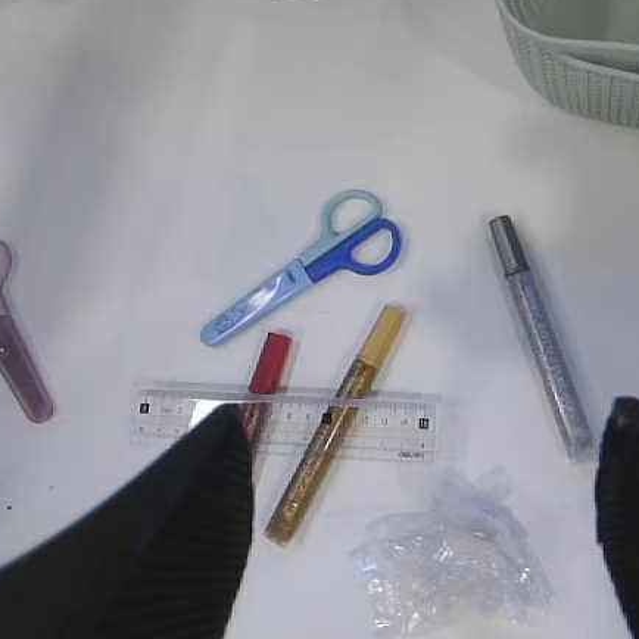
In the gripper frame, what is the left/right and up/down move toward the plastic sheet at (454, 564)? Right 0.019m / down 0.201m.
How far am I from the ruler at (284, 418), measured at the fingertips? 0.268m.
remaining TCP advance to the plastic sheet at (454, 564)? 0.159m.
